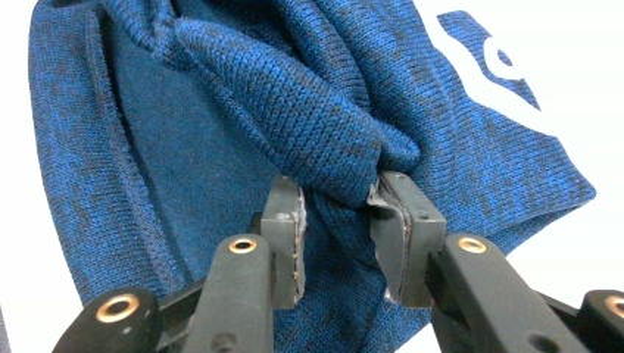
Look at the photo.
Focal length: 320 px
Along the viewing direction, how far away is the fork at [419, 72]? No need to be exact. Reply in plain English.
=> There isn't a fork in this view.
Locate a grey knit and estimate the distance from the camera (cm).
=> No grey knit in view, so I can't say.
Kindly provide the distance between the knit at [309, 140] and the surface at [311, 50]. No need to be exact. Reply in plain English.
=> Going straight from the knit at [309, 140] to the surface at [311, 50] covers 3 centimetres.
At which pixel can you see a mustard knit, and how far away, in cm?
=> I can't answer that: there isn't a mustard knit in the photo.
